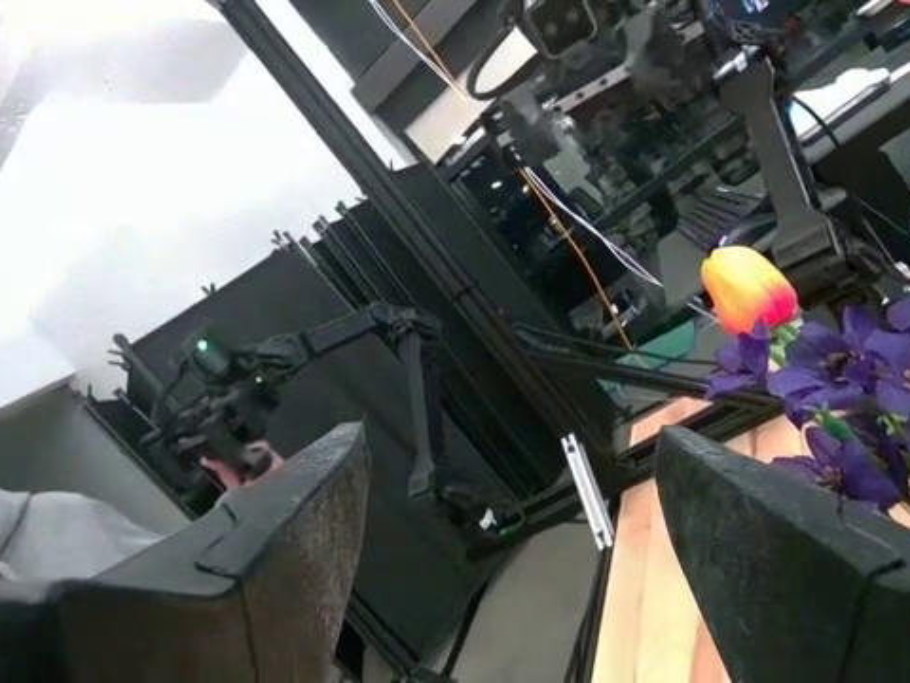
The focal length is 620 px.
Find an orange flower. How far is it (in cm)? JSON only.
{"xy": [751, 293], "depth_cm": 25.4}
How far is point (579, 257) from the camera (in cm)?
364.1
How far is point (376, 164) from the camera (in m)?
0.790
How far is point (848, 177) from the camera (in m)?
1.027
